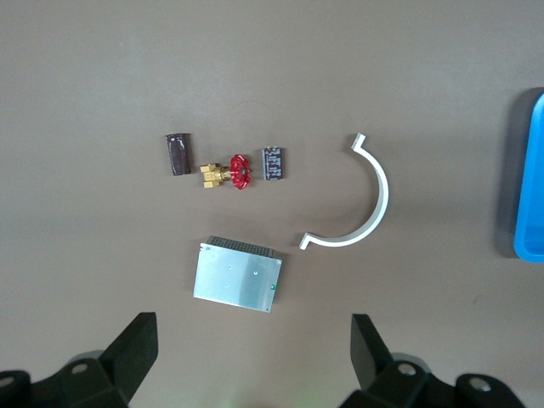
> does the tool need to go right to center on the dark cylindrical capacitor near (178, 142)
No
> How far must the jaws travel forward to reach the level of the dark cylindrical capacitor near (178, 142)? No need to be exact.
That'd be 34cm.
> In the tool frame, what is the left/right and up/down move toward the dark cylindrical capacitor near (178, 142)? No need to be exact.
Shift 13cm left and 13cm up.
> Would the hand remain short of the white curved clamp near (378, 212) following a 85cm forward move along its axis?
No
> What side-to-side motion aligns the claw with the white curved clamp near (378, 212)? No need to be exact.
Maybe 17cm right.
